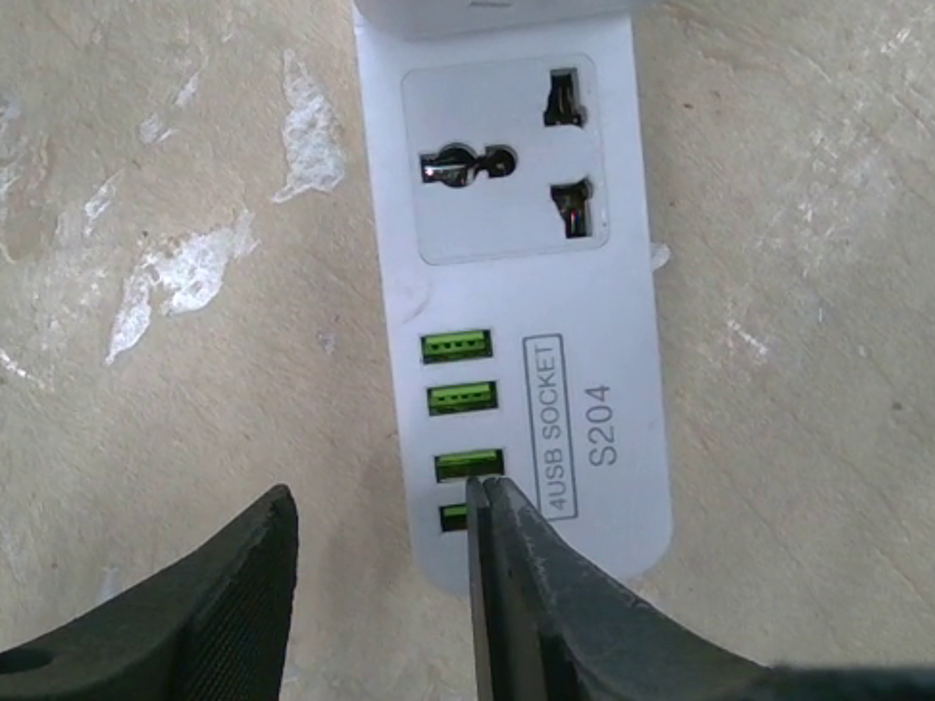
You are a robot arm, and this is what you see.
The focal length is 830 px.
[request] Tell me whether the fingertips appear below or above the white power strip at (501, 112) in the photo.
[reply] below
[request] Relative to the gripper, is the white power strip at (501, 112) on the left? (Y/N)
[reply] N
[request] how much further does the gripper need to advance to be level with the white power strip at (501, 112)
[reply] 4.7 cm
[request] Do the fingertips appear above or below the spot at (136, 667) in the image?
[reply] above
